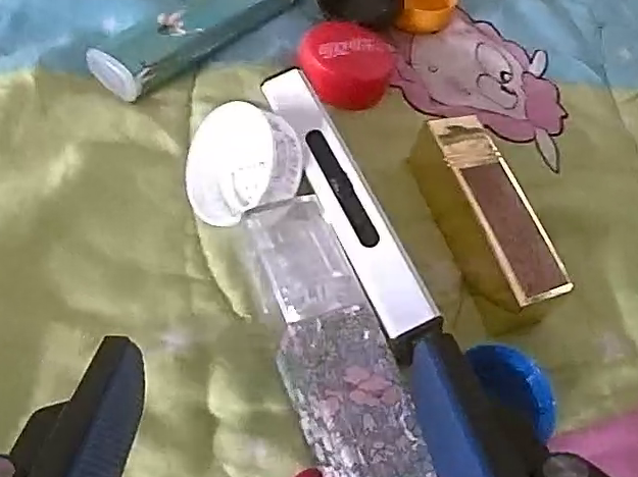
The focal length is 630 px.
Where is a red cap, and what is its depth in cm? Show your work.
Location: (347, 54)
Edge pixels: (299, 45), (390, 86)
Size in pixels = sqrt((390 - 299)^2 + (86 - 45)^2) = 100 px
Actual size: about 3.1 cm
Distance from the camera = focal length * actual size / size in pixels = 630 * 3.1 / 100 = 19.5 cm
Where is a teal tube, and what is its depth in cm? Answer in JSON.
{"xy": [192, 32], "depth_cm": 18.3}
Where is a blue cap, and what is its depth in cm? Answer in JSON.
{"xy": [513, 383], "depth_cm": 13.7}
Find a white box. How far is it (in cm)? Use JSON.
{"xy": [355, 210], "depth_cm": 14.0}
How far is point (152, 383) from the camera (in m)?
0.131
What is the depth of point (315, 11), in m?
0.215
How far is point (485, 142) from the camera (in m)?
0.168
